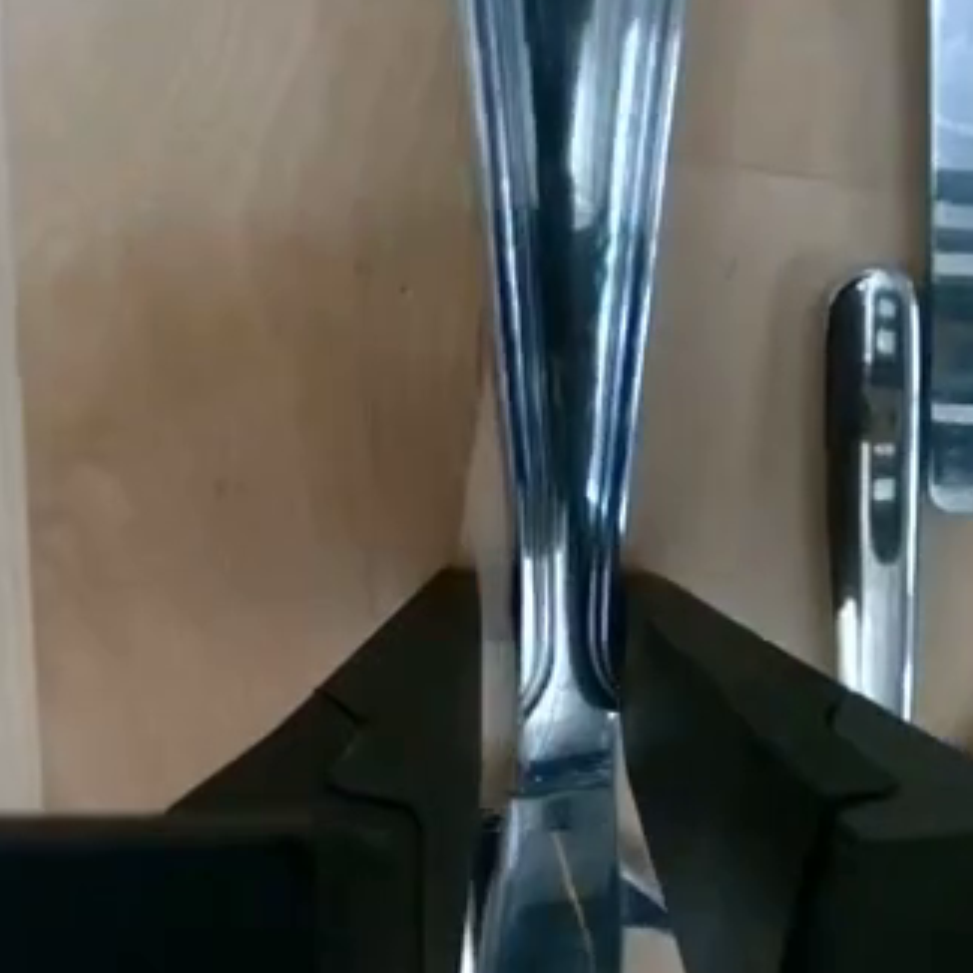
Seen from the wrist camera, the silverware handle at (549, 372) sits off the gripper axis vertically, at 3.2 cm up.
